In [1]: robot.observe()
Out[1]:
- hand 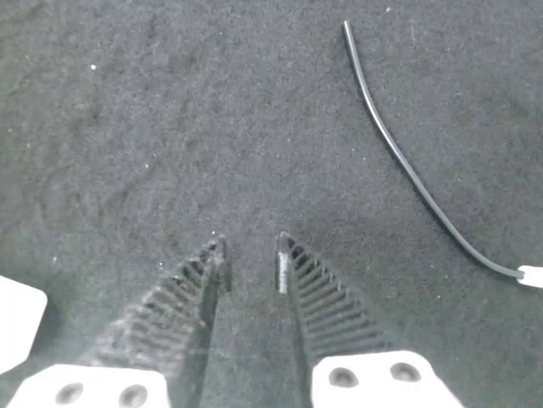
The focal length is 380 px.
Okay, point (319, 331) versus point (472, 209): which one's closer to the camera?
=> Comparing how far point (319, 331) and point (472, 209) are from the camera, the nearer is point (319, 331).
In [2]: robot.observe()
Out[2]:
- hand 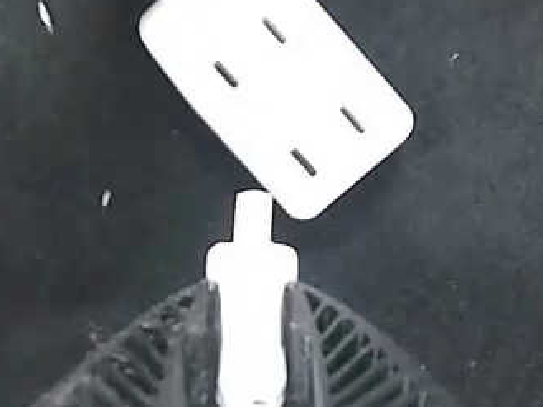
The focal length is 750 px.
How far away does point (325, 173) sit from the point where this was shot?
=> Measured from the camera, point (325, 173) is 14.0 centimetres away.
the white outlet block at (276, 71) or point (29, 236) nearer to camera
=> The nearer to the camera, of the white outlet block at (276, 71) and point (29, 236), is the white outlet block at (276, 71).
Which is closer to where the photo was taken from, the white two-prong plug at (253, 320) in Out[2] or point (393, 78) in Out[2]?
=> Checking the white two-prong plug at (253, 320) in Out[2] against point (393, 78) in Out[2], the one with less depth is the white two-prong plug at (253, 320) in Out[2].
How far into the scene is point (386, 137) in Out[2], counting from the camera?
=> The scene depth at point (386, 137) in Out[2] is 13.6 centimetres.
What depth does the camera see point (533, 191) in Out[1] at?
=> The distance from the camera to point (533, 191) in Out[1] is 15.5 centimetres.
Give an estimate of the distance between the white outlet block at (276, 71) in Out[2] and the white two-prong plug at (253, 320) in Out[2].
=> Between the white outlet block at (276, 71) in Out[2] and the white two-prong plug at (253, 320) in Out[2], the distance is 4.5 centimetres.
